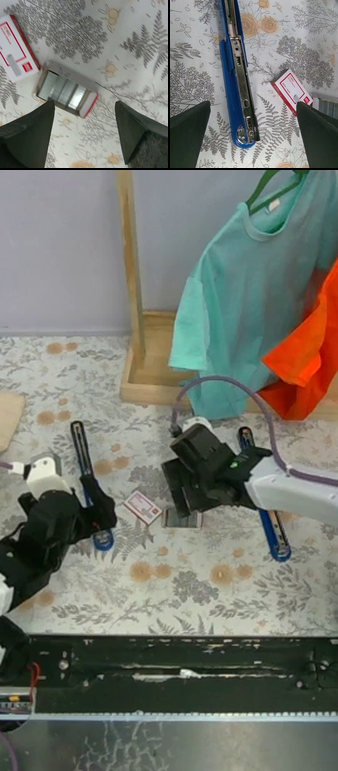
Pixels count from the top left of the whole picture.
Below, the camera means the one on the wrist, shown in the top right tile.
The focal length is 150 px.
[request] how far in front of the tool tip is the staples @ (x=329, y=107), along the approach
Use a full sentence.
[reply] The remaining forward travel before the fingers are even with the staples @ (x=329, y=107) is 0.060 metres.
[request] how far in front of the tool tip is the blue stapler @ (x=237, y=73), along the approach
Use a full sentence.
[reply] The remaining forward travel before the fingers are even with the blue stapler @ (x=237, y=73) is 0.051 metres.
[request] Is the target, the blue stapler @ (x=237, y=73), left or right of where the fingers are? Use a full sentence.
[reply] Relative to the end effector, the blue stapler @ (x=237, y=73) falls on the left.
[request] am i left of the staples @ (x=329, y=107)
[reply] yes
